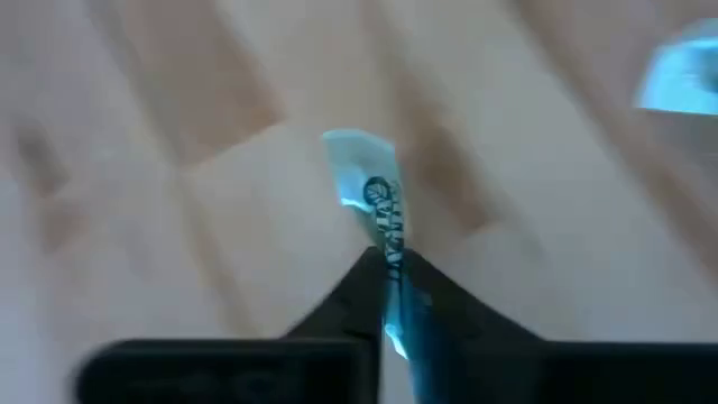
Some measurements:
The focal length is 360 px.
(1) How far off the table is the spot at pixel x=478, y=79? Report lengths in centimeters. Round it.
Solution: Its height is 0cm.
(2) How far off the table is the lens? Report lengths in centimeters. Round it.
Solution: The camera is at 11cm.
